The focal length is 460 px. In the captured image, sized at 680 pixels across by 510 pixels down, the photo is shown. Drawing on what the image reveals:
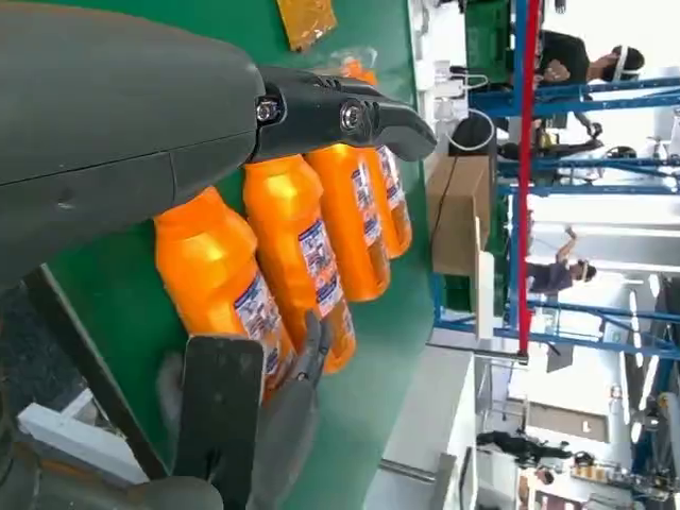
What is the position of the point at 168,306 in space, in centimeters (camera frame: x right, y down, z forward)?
(-13.4, 4.0, 34.7)

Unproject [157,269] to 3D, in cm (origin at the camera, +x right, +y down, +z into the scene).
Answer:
(-13.8, 1.1, 33.7)

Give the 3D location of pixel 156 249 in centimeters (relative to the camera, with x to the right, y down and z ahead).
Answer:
(-13.2, -0.4, 32.1)

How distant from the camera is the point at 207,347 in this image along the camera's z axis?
0.948 feet

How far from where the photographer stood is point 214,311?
1.068 ft

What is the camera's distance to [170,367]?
33.3 cm

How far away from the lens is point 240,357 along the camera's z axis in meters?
0.29

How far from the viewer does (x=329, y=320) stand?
18.41 inches

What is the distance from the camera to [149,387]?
32.8cm

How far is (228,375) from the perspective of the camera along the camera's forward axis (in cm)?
28.8

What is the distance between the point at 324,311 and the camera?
455 mm

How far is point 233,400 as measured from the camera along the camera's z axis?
11.27 inches
